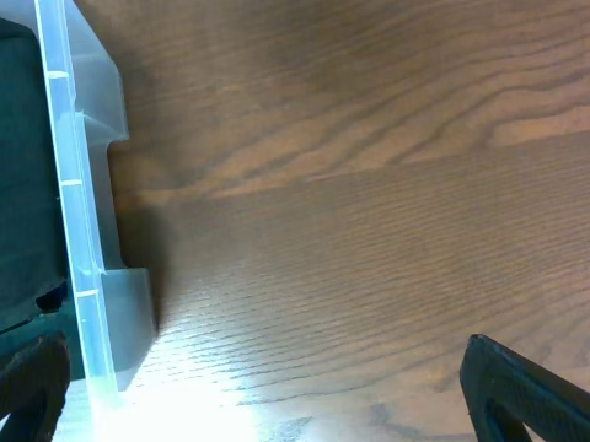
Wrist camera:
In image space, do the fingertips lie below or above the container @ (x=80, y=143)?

below

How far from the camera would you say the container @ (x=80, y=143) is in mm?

approx. 190 millimeters

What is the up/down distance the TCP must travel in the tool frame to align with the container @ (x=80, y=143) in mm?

25 millimeters up

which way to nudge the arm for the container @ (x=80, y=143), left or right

left

